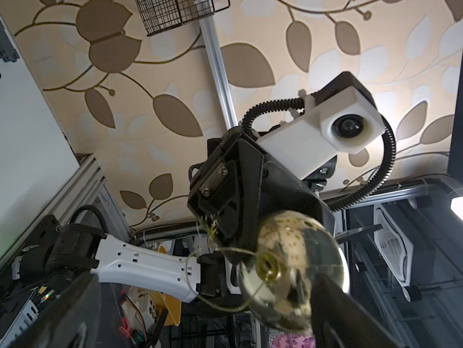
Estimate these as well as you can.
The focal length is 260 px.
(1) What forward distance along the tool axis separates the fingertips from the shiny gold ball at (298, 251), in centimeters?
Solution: ~3.1 centimeters.
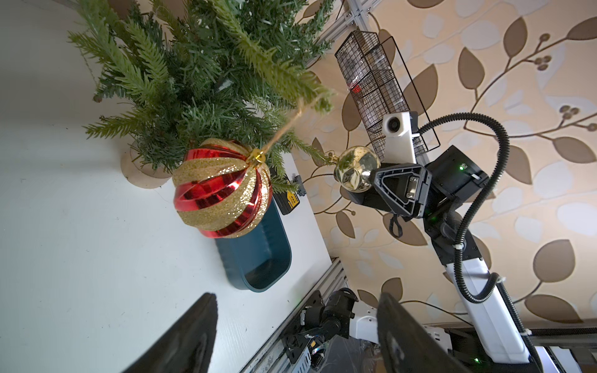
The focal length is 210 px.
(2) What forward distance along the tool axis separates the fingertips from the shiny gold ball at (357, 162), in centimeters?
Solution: ~19.1 centimeters.
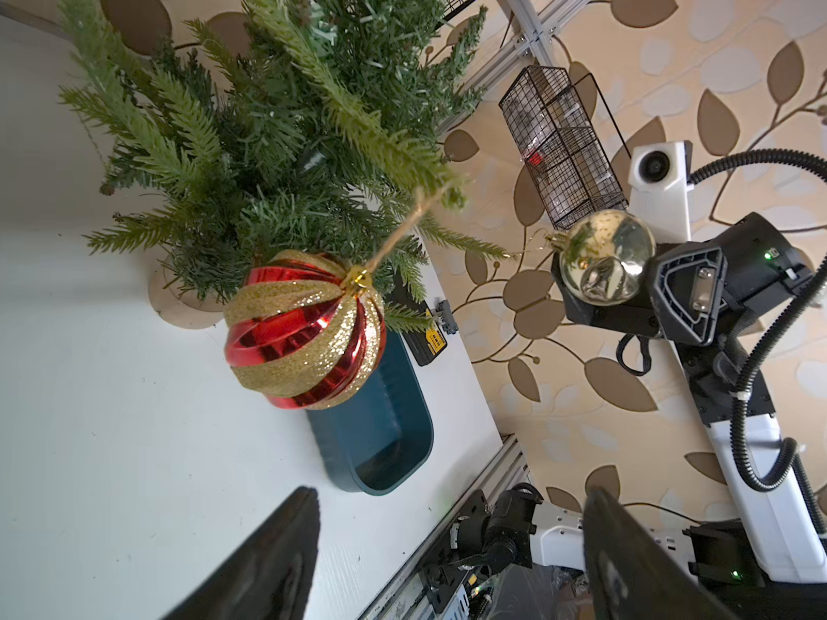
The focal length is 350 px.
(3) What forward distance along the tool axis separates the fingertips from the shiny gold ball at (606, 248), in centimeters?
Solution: ~14.7 centimeters.
